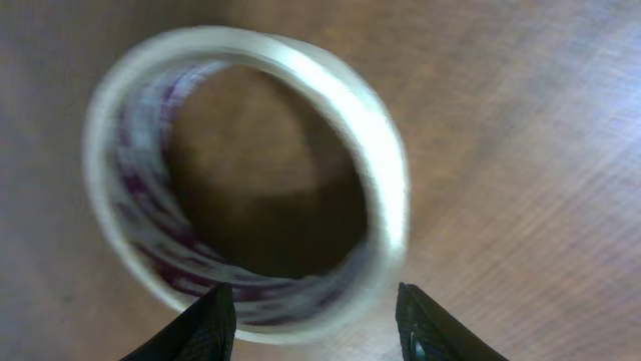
The photo places the spot at x=99, y=229 at a depth of 14 cm.
In the comparison between the spot at x=109, y=302 and the spot at x=480, y=27, the closer to the camera is the spot at x=480, y=27.
The spot at x=20, y=161 sits 14 cm from the camera.
The camera depth at the spot at x=287, y=292 is 11 cm.
Between the spot at x=438, y=223 and the spot at x=26, y=342, the greater distance from the camera belongs to the spot at x=26, y=342.
